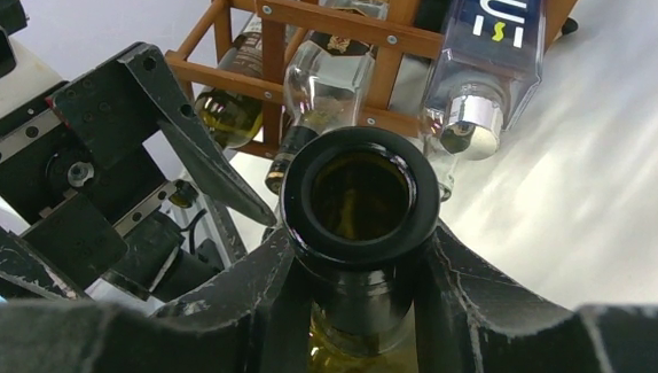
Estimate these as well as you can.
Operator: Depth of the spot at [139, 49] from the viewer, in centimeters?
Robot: Depth: 27.9 cm.
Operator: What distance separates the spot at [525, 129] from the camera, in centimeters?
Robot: 44.5 cm.
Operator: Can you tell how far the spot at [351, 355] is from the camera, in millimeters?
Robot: I'd say 128 mm.
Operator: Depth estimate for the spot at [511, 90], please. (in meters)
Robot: About 0.275 m from the camera.
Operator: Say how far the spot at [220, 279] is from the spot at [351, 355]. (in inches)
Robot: It's about 2.0 in.
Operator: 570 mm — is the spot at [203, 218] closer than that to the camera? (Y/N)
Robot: N
